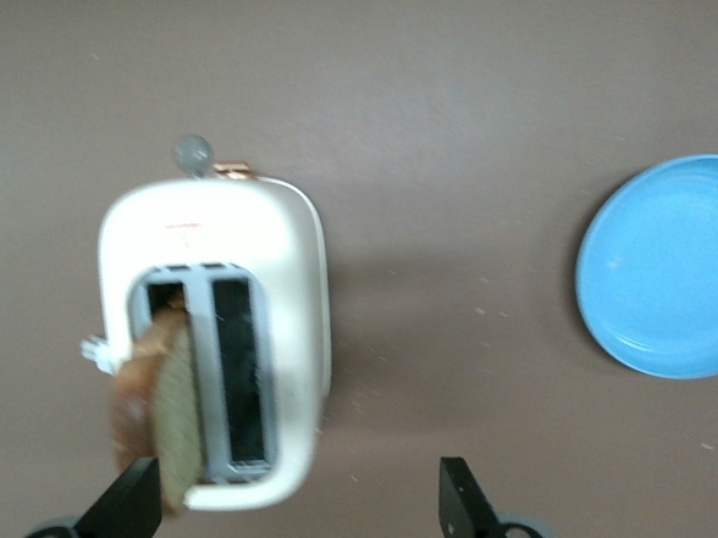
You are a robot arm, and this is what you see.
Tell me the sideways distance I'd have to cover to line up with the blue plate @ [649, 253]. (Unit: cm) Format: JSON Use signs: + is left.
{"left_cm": -29.9}

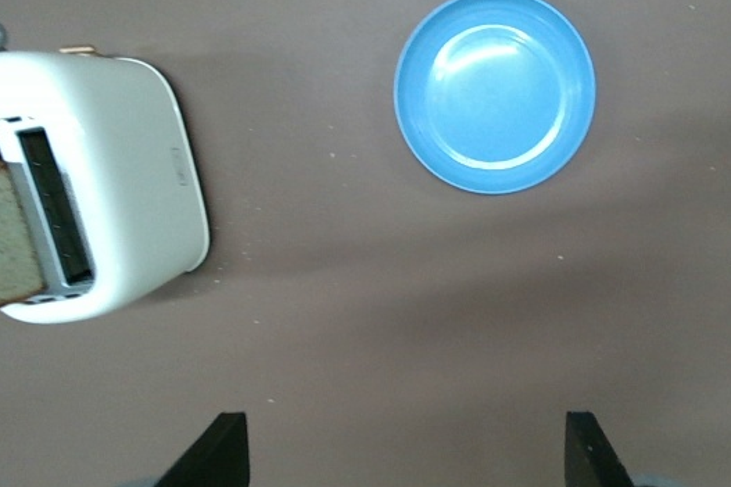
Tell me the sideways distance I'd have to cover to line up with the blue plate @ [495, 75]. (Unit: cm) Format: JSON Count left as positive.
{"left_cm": -6.4}

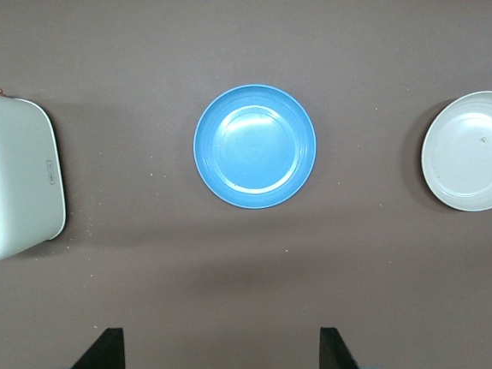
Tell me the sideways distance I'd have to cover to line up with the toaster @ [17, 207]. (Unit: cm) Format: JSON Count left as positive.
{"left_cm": 29.2}

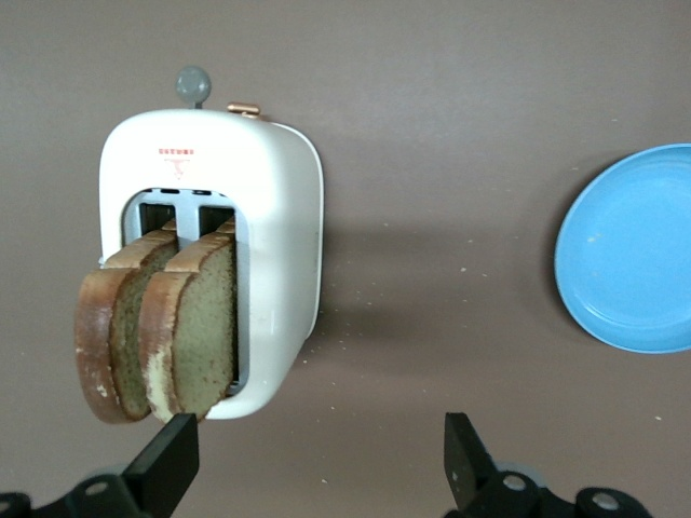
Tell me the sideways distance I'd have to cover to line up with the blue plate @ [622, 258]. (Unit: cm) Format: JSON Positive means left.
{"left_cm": -27.7}

